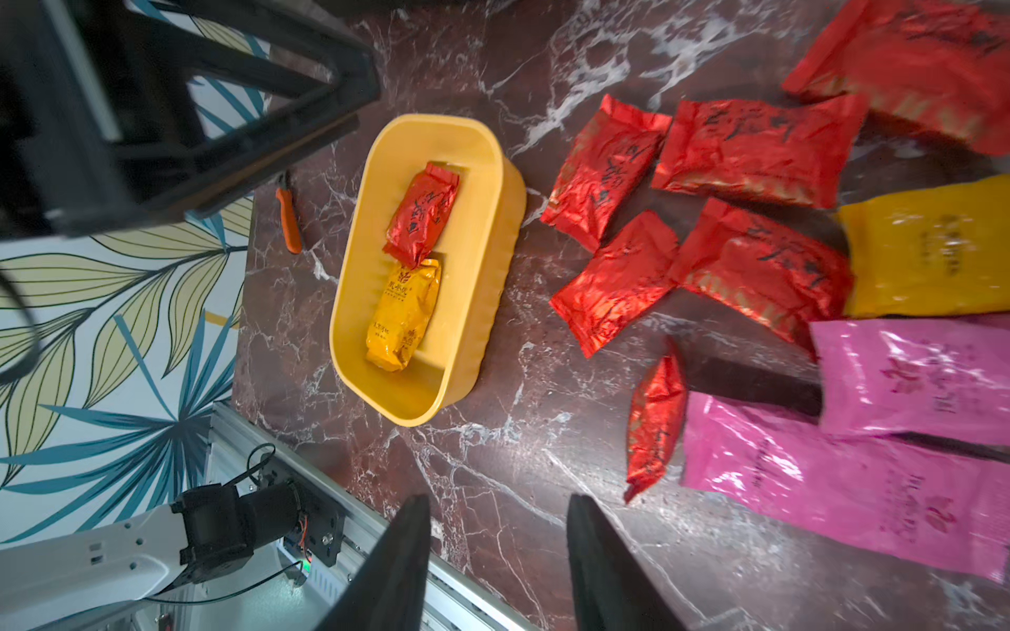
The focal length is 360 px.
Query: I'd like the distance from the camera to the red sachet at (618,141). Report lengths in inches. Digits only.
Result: 10.2
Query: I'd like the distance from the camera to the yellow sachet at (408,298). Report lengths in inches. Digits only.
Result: 13.8
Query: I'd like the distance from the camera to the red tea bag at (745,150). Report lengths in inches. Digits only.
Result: 8.2
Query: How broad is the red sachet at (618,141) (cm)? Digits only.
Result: 5.4
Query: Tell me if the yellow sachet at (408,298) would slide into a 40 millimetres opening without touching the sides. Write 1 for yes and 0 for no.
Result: 0
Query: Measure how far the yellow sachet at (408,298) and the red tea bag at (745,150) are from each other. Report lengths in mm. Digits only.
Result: 283
